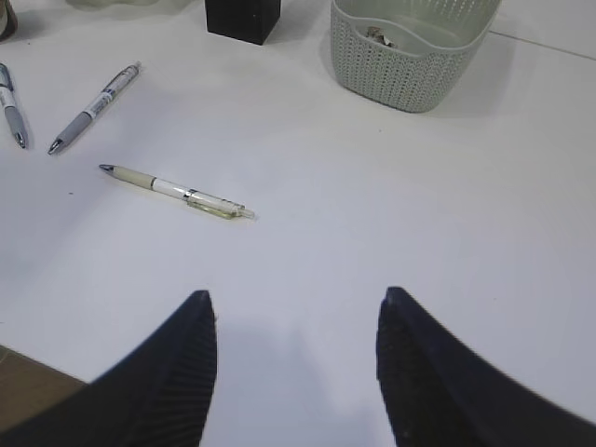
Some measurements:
Query: Of the grey-and-white click pen @ (224, 209) and the basket @ (400, 51), which do my fingertips lie closer to?
Result: The grey-and-white click pen sits closer.
